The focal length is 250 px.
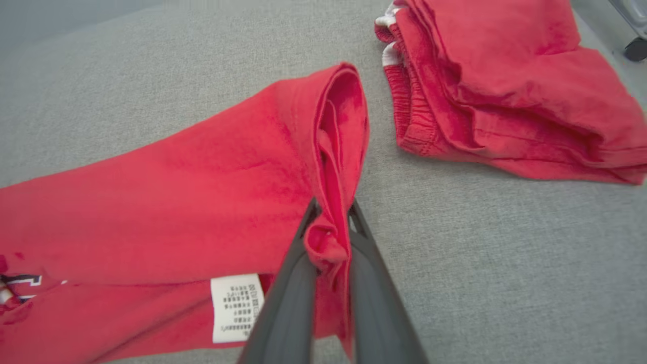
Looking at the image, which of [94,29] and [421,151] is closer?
[421,151]

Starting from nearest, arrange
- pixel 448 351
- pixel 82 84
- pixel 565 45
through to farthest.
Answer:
pixel 448 351 < pixel 565 45 < pixel 82 84

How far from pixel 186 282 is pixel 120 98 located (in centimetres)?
19.5

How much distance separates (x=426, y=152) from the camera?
0.506ft

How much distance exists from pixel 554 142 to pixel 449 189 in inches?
2.83

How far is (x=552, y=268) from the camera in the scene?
0.477ft

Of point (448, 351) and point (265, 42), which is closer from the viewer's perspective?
point (448, 351)

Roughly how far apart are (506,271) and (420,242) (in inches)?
2.09

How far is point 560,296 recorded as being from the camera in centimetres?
14.1

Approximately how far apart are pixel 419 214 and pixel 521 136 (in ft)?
0.26

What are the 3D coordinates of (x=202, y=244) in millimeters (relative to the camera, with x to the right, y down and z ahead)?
(-73, 38, 148)

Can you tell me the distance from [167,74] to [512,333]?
0.33 m

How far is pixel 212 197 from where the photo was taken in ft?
0.52

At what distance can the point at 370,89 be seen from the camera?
0.20 meters

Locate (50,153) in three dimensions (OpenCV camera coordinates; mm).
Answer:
(-251, -26, 214)

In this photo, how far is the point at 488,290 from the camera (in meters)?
0.14

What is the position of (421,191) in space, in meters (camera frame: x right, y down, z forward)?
(0.066, 0.007, 0.167)

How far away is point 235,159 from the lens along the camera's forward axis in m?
0.16

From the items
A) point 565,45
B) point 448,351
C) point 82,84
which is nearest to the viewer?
point 448,351

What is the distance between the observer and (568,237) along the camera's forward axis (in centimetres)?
15.0

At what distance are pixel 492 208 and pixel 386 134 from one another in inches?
3.35

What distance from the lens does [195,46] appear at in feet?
0.80

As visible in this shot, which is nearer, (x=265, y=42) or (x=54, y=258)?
(x=54, y=258)
